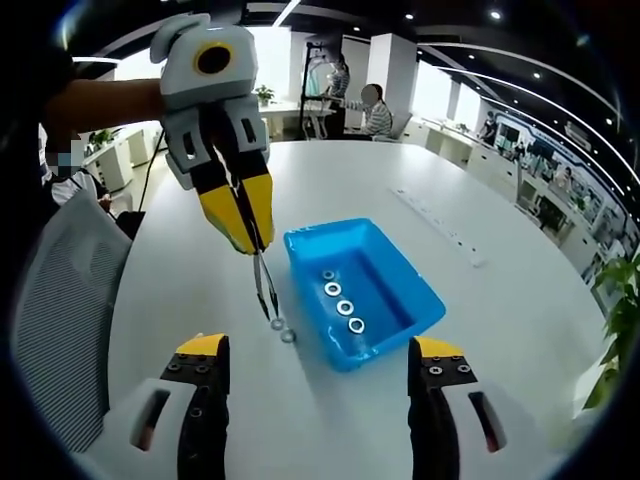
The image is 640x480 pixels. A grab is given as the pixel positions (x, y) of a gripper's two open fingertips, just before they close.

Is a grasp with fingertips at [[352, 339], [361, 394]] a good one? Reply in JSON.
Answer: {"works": true}

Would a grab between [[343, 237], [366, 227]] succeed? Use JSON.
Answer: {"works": false, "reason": "finger_hits_object"}

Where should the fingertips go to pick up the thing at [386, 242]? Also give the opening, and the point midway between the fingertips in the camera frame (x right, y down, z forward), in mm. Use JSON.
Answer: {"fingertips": [[298, 306], [321, 299]], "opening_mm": 26, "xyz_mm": [-12, 60, 213]}

